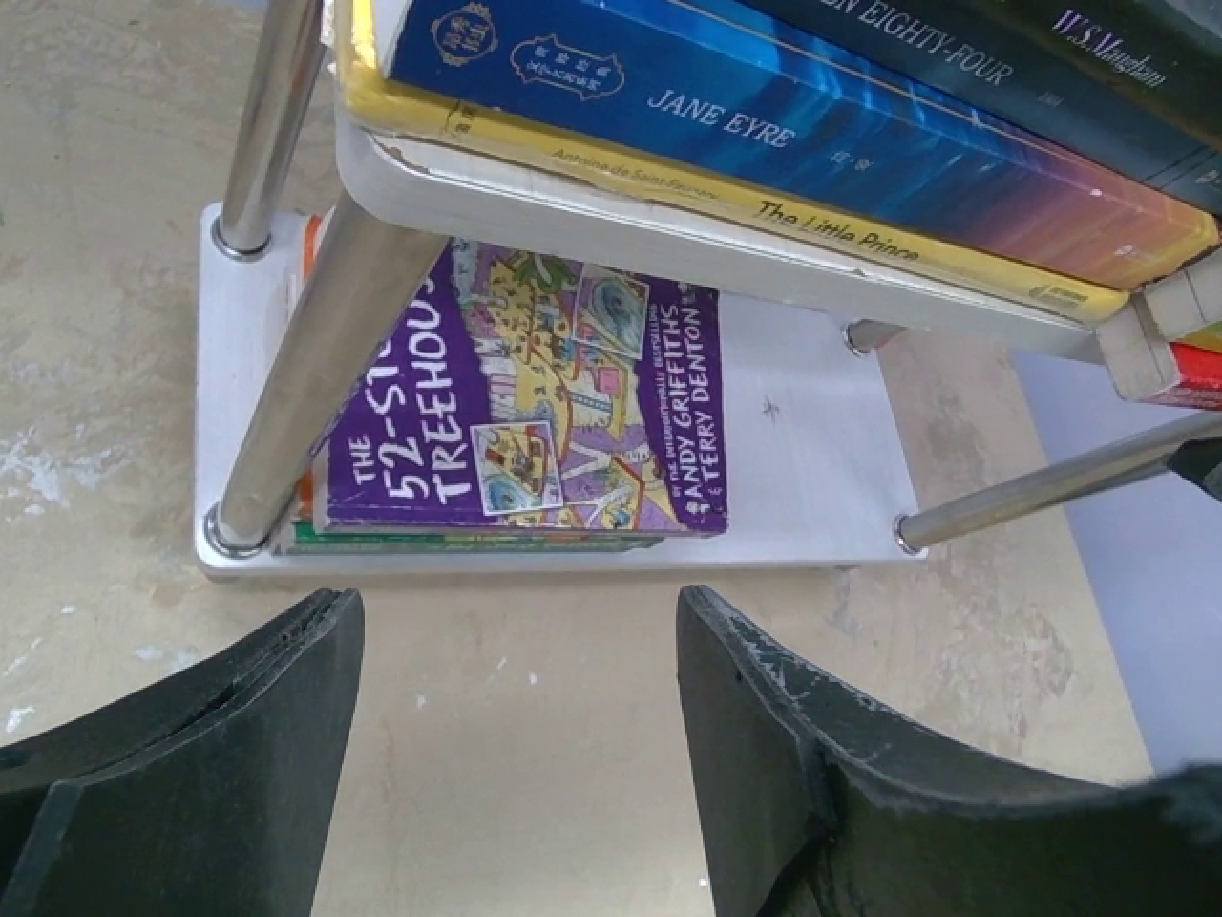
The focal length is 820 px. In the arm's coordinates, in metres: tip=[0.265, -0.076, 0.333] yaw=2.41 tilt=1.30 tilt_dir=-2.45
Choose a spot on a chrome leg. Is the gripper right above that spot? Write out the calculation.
Chrome leg: pixel (377, 256)
Where the gripper would land: (245, 759)
Error right in the image: about -0.029 m (measured in the arm's xy plane; from this camera angle, the point appears right of the landing spot)
Error up in the image: about 0.079 m
Image right, in the arm's axes = (cos(yaw), sin(yaw)) = (cos(2.41), sin(2.41)) = (-0.744, 0.668)
Image up, in the arm's axes = (-sin(yaw), cos(yaw)) = (-0.668, -0.744)
Move = error right * image right + error up * image up = -0.029 * (-0.744, 0.668) + 0.079 * (-0.668, -0.744) = (-0.031, -0.078) m
Goal = tip + move = (0.265, -0.076) + (-0.031, -0.078) = (0.234, -0.154) m
Length of the move = sqrt((-0.031)^2 + (-0.078)^2) = 0.084 m
Lined up (within 0.02 m)? 0.084 >= 0.02, so no
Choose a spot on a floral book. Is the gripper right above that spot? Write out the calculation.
Floral book: pixel (533, 409)
Where the gripper would land: (245, 759)
Error right in the image: about 0.077 m
Error up in the image: about 0.137 m
Image right, in the arm's axes = (cos(yaw), sin(yaw)) = (cos(2.41), sin(2.41)) = (-0.744, 0.668)
Image up, in the arm's axes = (-sin(yaw), cos(yaw)) = (-0.668, -0.744)
Move = error right * image right + error up * image up = 0.077 * (-0.744, 0.668) + 0.137 * (-0.668, -0.744) = (-0.149, -0.050) m
Goal = tip + move = (0.265, -0.076) + (-0.149, -0.050) = (0.116, -0.126) m
Length of the move = sqrt((-0.149)^2 + (-0.050)^2) = 0.157 m
Lined up (within 0.02 m)? 0.157 >= 0.02, so no
